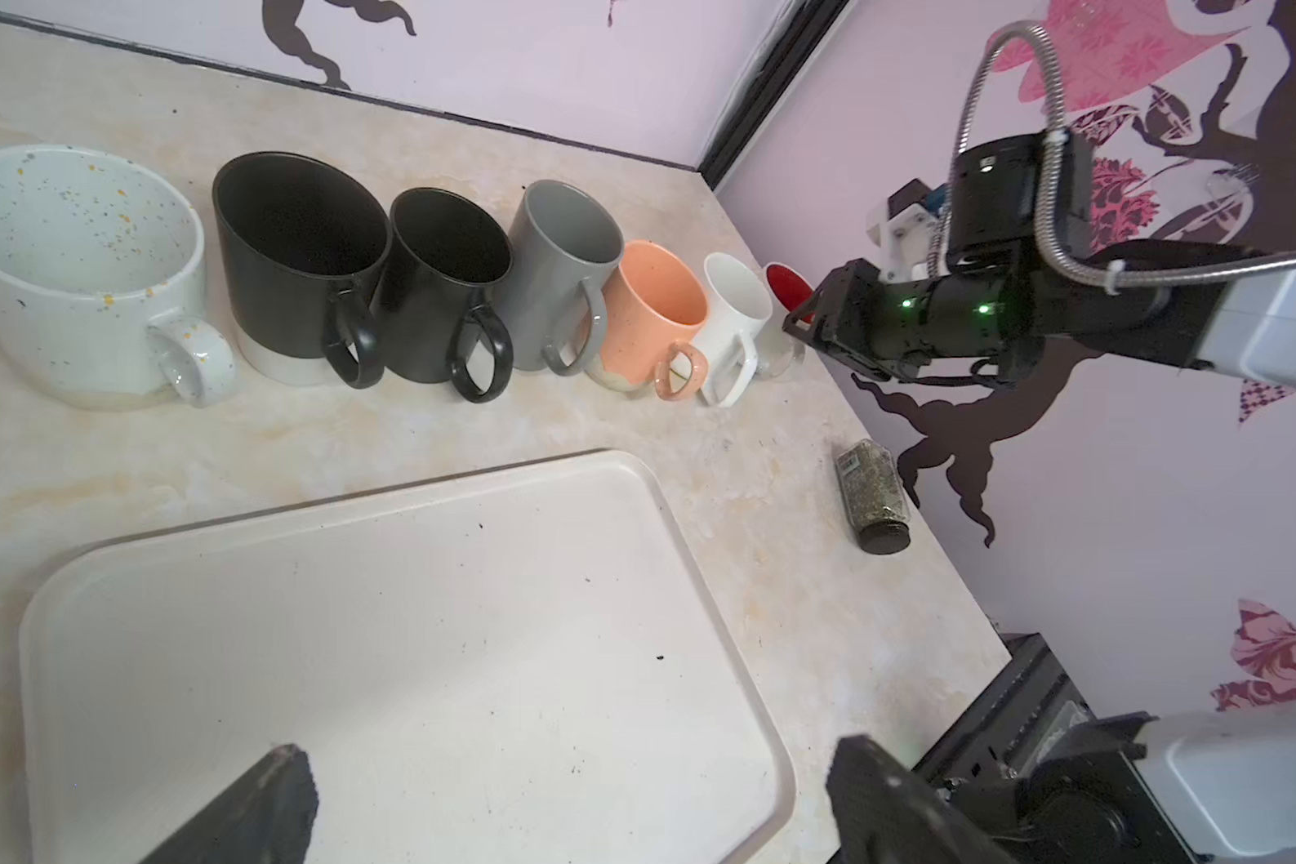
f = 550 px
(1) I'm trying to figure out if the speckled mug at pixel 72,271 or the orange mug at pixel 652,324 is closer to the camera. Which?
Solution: the speckled mug
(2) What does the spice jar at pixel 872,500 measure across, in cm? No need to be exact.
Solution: 6 cm
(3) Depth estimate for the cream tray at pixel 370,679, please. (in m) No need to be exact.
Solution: 0.29 m
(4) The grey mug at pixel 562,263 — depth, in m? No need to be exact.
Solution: 0.37 m
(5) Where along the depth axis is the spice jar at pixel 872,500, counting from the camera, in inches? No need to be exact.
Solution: 22 in
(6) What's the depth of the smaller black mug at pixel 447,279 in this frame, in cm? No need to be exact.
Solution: 33 cm
